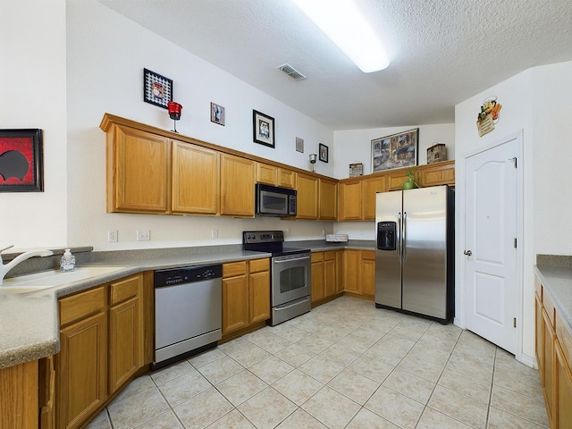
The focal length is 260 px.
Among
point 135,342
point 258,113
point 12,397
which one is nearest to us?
point 12,397

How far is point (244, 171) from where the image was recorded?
3146mm

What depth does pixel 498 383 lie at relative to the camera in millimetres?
2035

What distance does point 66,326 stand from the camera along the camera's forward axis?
1425mm

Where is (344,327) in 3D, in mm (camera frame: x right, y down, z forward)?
(709, 1370, 3127)

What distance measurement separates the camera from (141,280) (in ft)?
6.85

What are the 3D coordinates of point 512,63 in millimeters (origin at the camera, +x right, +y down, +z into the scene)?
(2177, -1447, 2480)

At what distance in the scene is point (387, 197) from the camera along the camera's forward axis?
3.75 metres

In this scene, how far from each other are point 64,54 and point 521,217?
14.3ft

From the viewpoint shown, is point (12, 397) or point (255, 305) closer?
point (12, 397)

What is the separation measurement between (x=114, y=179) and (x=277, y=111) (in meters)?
2.58

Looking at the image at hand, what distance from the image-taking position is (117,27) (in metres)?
2.46

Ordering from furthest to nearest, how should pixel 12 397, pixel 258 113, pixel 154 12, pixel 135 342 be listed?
pixel 258 113 > pixel 154 12 > pixel 135 342 > pixel 12 397

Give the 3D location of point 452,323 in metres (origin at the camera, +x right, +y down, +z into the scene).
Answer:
(2.12, 1.38, 3.28)

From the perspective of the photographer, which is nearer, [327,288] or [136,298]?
[136,298]

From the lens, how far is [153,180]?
2389 millimetres

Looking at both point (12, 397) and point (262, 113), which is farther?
point (262, 113)

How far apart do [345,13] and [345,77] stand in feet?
3.51

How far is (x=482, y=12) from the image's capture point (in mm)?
2002

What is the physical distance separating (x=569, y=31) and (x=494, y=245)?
1913 mm

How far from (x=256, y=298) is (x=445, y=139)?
3750 millimetres

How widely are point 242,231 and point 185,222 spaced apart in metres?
0.80

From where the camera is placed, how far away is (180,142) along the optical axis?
2576 mm
